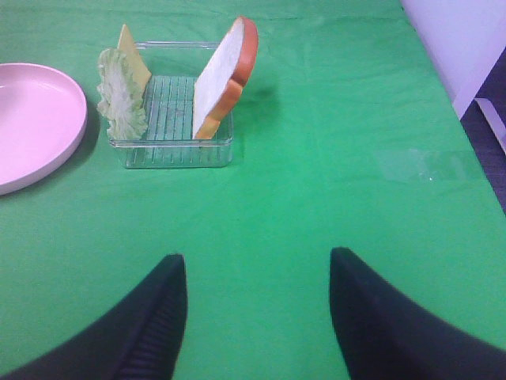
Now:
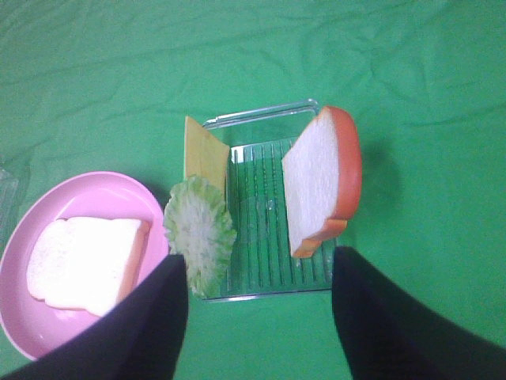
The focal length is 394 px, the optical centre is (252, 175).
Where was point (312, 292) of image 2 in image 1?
[204, 167]
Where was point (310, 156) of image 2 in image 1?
[220, 57]
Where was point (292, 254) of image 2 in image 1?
[194, 135]
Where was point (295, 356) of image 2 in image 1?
[184, 204]
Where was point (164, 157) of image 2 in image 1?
[88, 73]
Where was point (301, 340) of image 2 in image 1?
[191, 193]
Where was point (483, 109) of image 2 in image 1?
[338, 79]
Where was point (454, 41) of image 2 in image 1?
[324, 43]
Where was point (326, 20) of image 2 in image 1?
hidden
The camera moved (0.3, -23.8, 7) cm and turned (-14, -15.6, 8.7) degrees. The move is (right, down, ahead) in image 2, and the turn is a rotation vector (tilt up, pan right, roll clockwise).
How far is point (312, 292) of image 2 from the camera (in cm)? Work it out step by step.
Match in image 1: (204, 167)
Lens distortion: small
With the camera's turn undone = (204, 167) rotated by (14, 15.6, -8.7) degrees = (304, 67)
Shift in y = 67 − 292 = -225 px
Pixels from centre = 67 − 175 = -108 px
Depth = (focal length × move down − pixels from centre × move ahead) ÷ shift = (394 × (-23.8) − (-108) × 7) ÷ (-225) = (-9377.2 − (-756)) ÷ (-225) = -8621.2 ÷ (-225) = 38.3 cm
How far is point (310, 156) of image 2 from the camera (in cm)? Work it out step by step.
Match in image 1: (220, 57)
Lens distortion: small
With the camera's turn undone = (220, 57) rotated by (14, 15.6, -8.7) degrees = (303, -62)
Shift in y = -62 − 156 = -218 px
Pixels from centre = -62 − 175 = -237 px
Depth = (focal length × move down − pixels from centre × move ahead) ÷ shift = (394 × (-23.8) − (-237) × 7) ÷ (-218) = (-9377.2 − (-1659)) ÷ (-218) = -7718.2 ÷ (-218) = 35.4 cm
